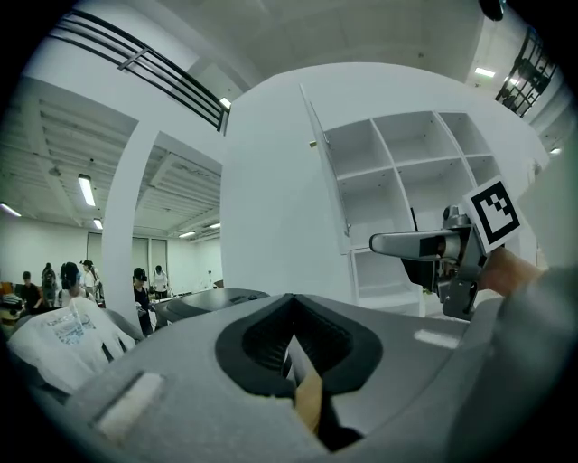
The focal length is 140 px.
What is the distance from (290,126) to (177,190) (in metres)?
2.131

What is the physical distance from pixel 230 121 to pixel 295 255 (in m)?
1.932

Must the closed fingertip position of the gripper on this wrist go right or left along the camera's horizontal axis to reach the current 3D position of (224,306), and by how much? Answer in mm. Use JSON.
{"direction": "left", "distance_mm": 296}

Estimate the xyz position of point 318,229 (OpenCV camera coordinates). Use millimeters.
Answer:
(179, 4, 848)

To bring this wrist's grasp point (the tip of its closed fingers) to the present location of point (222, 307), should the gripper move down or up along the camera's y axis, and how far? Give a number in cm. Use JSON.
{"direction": "down", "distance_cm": 28.6}

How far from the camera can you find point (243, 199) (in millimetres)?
1163

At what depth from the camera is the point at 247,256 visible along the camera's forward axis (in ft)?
3.518

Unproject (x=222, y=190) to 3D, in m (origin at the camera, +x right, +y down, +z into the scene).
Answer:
(-0.708, -0.403, 1.323)

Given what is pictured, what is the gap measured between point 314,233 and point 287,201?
30.8 cm

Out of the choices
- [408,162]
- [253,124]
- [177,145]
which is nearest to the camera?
[408,162]

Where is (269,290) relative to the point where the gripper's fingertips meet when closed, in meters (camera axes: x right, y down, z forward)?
(-0.159, 0.407, 0.842)

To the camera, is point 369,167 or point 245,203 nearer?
point 369,167

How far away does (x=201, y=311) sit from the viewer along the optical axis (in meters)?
0.464

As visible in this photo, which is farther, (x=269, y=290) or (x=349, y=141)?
(x=269, y=290)

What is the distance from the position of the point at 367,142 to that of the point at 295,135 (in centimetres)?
57.8

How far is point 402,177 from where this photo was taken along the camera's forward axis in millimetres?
564

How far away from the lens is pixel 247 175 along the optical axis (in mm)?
1180

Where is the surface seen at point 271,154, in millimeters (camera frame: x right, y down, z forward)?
(-160, -642, 1085)

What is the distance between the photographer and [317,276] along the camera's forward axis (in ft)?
2.680

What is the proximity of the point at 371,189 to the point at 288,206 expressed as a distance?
1.798 feet

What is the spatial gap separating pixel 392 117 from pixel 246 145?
1.284m

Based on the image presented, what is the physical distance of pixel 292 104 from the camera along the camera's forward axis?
1069 mm

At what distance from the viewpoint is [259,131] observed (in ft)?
3.928

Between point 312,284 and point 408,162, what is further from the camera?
point 312,284

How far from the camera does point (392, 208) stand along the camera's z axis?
640 millimetres

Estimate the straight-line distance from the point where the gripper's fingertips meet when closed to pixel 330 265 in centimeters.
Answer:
74.1

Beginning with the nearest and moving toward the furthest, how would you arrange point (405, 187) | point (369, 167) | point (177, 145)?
point (405, 187), point (369, 167), point (177, 145)
